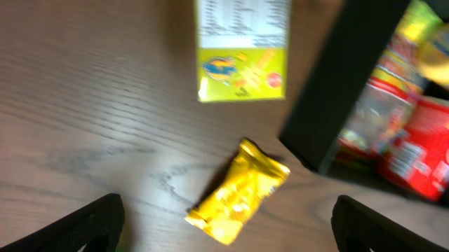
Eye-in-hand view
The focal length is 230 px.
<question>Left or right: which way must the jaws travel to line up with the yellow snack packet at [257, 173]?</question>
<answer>right</answer>
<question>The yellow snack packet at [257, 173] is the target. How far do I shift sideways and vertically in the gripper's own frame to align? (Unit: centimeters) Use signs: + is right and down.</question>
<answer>(3.4, 8.4)</answer>
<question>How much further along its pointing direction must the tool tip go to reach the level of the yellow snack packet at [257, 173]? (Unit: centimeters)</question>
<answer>13.0</answer>
